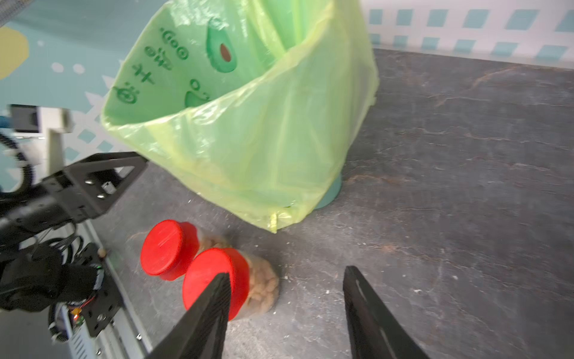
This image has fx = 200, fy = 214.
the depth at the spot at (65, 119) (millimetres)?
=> Approximately 269 mm.
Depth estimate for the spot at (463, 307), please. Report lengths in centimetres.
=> Approximately 23.7 cm.
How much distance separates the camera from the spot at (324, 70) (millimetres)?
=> Approximately 130 mm.
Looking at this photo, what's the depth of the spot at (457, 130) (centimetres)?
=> Approximately 32.7 cm.
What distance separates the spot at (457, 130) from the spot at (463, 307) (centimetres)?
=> Approximately 24.2 cm.
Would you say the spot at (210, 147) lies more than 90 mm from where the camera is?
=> Yep.
